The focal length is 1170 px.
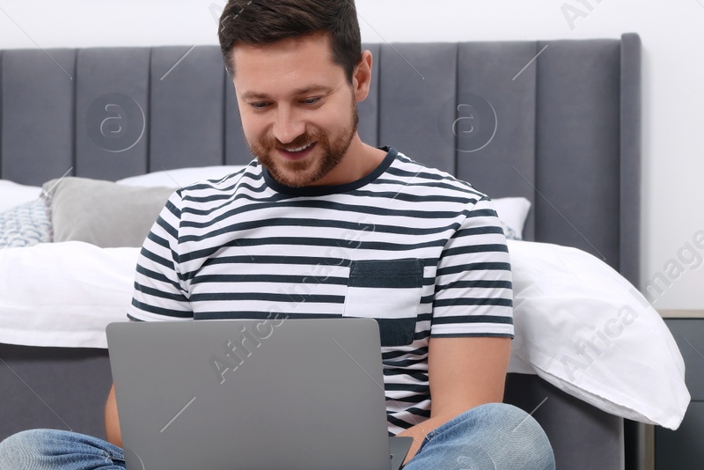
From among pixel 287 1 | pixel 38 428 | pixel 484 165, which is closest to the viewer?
pixel 287 1

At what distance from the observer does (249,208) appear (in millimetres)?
1457

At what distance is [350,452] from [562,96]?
222cm

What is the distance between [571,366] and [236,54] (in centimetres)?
66

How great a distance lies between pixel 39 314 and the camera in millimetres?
1736

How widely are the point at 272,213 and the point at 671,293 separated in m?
2.11

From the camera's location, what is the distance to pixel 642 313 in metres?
1.71

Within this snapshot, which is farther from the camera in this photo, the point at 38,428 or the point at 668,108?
the point at 668,108

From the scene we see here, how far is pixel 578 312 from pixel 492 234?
0.94 feet

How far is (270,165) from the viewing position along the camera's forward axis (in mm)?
1423

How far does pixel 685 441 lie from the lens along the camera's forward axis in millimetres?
2770

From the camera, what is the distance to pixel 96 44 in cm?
347

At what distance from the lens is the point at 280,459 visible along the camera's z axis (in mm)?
1195

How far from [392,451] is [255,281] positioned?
0.90 ft

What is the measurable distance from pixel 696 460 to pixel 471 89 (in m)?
1.17

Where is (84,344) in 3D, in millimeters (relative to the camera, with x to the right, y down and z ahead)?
(-403, 165, 1737)

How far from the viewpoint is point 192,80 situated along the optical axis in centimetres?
333

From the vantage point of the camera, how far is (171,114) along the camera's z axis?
131 inches

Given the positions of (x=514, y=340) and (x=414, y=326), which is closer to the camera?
(x=414, y=326)

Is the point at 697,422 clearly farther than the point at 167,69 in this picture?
No

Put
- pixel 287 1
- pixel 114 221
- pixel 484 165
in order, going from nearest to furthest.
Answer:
pixel 287 1, pixel 114 221, pixel 484 165

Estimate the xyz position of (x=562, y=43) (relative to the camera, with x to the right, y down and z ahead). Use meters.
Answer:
(0.58, -0.52, 3.27)

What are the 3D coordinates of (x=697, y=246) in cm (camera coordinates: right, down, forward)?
(96, 3, 330)
